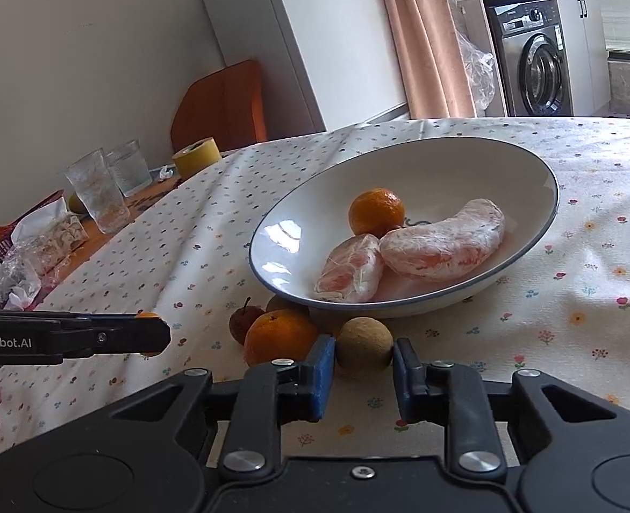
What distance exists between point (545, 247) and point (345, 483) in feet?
0.709

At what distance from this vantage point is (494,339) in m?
0.179

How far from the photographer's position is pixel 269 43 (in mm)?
1061

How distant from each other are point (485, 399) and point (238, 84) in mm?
1283

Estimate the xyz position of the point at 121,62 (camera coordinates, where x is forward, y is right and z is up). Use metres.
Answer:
(1.182, -0.707, 0.672)

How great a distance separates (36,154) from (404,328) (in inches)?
55.67

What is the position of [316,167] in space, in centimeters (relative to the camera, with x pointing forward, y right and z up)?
(47.3, 0.1, 10.7)

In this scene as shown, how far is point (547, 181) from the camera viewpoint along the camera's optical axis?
0.696 feet

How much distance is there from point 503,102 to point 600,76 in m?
1.130

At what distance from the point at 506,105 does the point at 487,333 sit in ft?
5.171

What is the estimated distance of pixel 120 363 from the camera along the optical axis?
0.278 meters

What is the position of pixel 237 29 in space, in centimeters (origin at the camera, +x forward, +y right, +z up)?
(116.4, -27.7, 74.6)

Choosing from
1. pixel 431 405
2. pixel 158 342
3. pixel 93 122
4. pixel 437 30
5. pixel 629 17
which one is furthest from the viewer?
pixel 629 17

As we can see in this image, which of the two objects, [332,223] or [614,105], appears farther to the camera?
[614,105]

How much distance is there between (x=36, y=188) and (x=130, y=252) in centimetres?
104.4

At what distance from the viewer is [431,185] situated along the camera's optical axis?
0.304 m

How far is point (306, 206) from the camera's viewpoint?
0.319 metres

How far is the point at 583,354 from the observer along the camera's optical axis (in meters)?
0.150

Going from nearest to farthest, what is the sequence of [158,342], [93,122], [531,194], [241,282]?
[158,342] → [531,194] → [241,282] → [93,122]

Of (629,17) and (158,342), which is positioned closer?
(158,342)

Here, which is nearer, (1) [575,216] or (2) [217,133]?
(1) [575,216]

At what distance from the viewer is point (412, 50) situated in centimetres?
111.3

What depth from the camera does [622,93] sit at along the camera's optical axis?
1.850 m
